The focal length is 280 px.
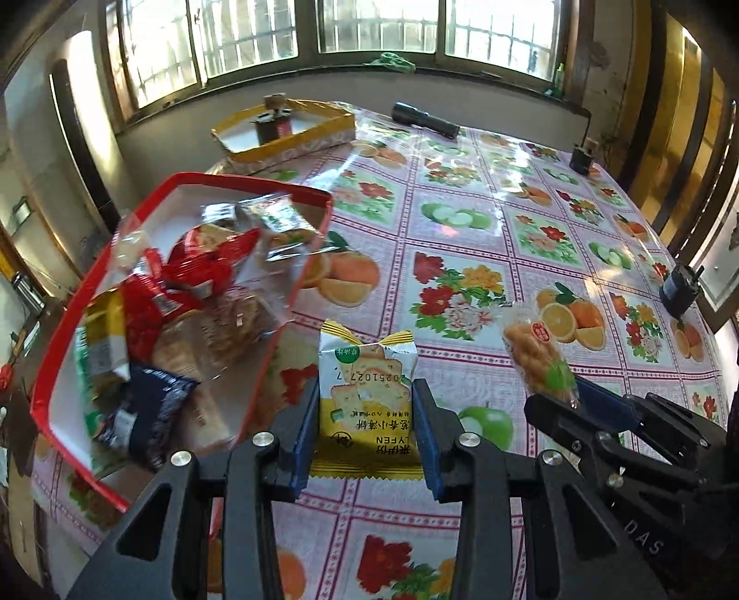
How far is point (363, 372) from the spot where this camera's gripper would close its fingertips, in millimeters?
19

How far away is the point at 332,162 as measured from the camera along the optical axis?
0.336 m

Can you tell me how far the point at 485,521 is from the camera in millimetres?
46

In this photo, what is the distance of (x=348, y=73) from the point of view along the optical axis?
0.919 meters

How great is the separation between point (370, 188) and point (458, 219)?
11.3cm

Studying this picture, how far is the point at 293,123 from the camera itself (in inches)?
18.08

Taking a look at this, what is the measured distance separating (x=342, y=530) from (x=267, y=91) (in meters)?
1.532

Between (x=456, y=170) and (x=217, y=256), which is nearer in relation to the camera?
(x=217, y=256)

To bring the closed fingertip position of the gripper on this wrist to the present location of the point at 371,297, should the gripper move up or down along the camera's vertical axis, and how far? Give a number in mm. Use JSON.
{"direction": "up", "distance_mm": 47}

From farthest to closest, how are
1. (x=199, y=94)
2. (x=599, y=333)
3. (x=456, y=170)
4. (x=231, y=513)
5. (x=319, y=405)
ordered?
1. (x=199, y=94)
2. (x=456, y=170)
3. (x=599, y=333)
4. (x=319, y=405)
5. (x=231, y=513)

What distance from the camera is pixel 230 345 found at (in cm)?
16.6

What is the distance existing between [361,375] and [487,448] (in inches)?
2.30

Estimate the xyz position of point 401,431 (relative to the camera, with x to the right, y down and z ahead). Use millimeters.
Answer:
(14, 47, 106)

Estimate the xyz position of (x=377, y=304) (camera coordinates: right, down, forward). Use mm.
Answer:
(9, -7, 233)

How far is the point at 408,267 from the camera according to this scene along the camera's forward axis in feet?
0.859

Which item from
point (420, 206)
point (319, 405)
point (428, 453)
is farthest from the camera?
point (420, 206)

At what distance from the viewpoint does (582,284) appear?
25.2 centimetres

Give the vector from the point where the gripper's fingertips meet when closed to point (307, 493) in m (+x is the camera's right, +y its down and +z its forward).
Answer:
(-0.036, 0.077, 0.017)

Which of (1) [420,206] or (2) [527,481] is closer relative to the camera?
(2) [527,481]

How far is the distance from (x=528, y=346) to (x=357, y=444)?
10.0cm

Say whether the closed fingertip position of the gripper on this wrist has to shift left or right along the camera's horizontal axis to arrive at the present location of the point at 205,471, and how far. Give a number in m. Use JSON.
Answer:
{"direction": "left", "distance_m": 0.047}

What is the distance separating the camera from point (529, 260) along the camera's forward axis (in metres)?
0.272

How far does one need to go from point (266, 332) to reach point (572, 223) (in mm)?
425

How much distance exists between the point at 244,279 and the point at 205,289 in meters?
0.029

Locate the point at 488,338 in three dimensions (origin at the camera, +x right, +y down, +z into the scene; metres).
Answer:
(0.100, 0.021, 0.216)

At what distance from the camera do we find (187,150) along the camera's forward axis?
122.9 cm
